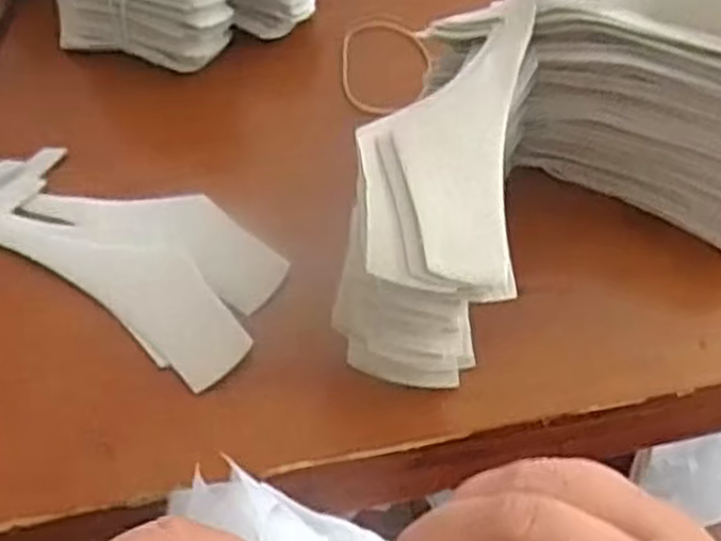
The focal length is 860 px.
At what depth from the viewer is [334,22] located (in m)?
0.627

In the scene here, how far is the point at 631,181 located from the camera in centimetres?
53.7

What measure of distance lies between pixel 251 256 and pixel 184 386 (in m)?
0.086

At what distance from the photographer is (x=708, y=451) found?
2.582 ft

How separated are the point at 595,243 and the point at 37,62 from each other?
39.6 cm

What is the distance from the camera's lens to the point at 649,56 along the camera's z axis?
0.480 metres

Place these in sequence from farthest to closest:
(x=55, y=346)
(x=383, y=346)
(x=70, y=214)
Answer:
1. (x=70, y=214)
2. (x=55, y=346)
3. (x=383, y=346)

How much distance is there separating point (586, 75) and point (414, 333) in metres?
0.202

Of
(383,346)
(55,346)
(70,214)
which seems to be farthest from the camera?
(70,214)

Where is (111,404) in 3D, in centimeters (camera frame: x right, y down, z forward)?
(-12.8, 6.9, 43.9)

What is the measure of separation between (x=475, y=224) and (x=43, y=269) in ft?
0.828

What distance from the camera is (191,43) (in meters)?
0.560

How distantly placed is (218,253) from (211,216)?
26 mm

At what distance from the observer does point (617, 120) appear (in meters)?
0.516

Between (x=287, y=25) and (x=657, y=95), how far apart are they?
0.260m

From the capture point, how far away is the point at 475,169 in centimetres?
40.3

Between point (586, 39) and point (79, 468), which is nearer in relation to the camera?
point (79, 468)

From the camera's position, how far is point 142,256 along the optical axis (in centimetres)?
48.8

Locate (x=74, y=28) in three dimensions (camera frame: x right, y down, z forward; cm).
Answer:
(-19.8, -16.7, 58.8)

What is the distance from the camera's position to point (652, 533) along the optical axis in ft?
0.656

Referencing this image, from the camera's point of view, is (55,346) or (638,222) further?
(638,222)

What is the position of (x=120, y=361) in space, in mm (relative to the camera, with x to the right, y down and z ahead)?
(-127, 48, 453)
